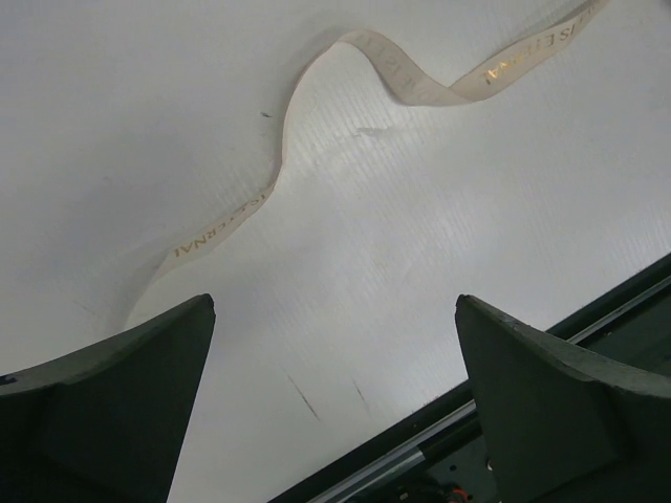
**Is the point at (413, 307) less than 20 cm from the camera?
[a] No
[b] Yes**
a

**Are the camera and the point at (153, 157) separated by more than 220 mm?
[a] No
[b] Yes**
b

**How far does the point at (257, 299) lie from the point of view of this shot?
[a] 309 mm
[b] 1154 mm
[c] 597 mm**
a

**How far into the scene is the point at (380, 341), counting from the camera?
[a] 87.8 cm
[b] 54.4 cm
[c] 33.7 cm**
c

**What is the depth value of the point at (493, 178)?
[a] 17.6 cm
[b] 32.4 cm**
b

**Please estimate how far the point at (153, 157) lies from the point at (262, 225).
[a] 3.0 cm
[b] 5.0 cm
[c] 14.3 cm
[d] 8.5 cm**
d

